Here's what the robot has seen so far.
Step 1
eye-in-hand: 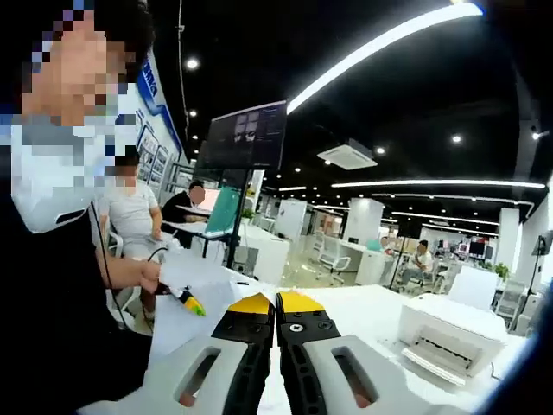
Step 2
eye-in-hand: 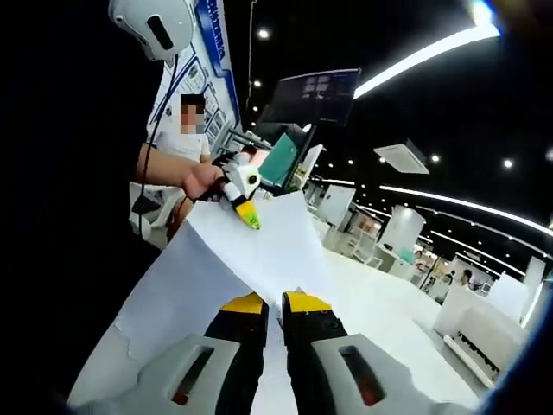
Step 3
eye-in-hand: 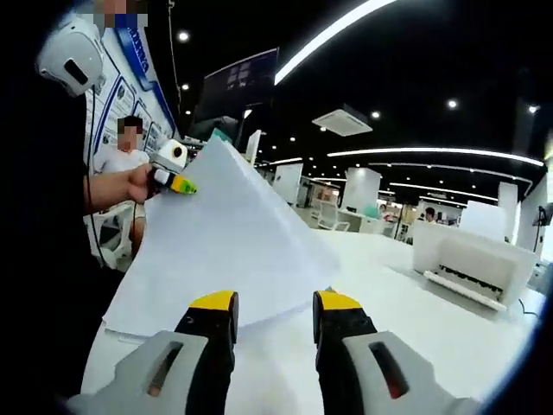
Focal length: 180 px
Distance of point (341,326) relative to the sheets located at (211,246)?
0.20 m
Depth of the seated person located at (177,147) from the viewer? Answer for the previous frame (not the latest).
1.10 m
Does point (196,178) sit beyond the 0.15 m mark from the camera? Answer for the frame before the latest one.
yep
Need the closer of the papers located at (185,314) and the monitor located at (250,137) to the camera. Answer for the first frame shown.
the papers
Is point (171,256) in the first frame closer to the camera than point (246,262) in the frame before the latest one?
nope
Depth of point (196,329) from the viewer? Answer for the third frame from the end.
0.30 m
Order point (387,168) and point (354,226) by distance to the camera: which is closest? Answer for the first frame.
point (387,168)
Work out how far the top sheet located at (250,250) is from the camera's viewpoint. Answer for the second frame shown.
0.26 m
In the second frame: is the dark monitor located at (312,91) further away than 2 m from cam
nope
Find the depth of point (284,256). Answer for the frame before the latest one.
0.25 m
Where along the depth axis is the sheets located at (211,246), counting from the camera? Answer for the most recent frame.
0.23 m
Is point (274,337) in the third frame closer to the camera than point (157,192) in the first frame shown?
yep
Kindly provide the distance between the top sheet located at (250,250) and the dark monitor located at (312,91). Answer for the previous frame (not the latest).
0.93 m
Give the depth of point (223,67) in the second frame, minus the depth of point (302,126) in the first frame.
-1.10 m
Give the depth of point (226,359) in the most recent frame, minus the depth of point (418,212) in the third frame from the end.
-5.09 m
